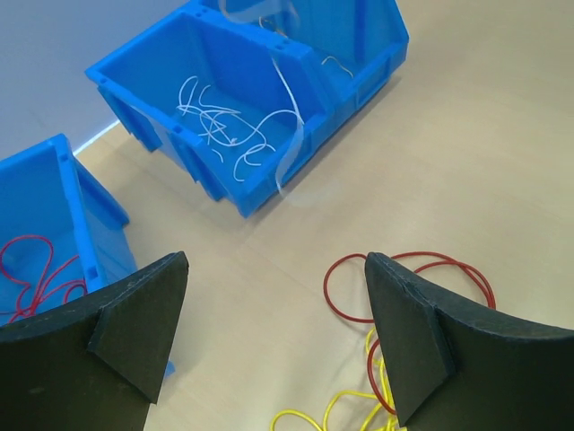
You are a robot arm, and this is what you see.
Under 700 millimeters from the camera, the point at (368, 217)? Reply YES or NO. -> YES
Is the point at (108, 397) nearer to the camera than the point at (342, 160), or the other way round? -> The point at (108, 397)
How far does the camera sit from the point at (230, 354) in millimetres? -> 319 millimeters
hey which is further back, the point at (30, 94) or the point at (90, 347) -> The point at (30, 94)
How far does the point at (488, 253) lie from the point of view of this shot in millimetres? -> 334 millimeters
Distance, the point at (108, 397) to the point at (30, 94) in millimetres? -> 468 millimeters
